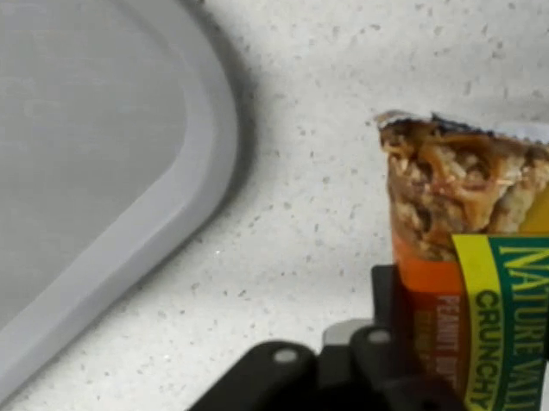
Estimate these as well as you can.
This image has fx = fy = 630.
Say the depth of the Nature Valley Crunchy bar located at (480, 193). A rough figure will do. Say it as you would aloud. One hundred twenty-nine millimetres.
What's the as-the-crow-flies distance from the Nature Valley Crunchy bar located at (480, 193) to the surface at (356, 117)? A rough figure will do. Say it as you would aloud. One hundred nine millimetres.
Give the depth of the surface at (356, 117) relative to the camera. A rough figure will do. Say it as you would aloud. Two hundred thirty-three millimetres.
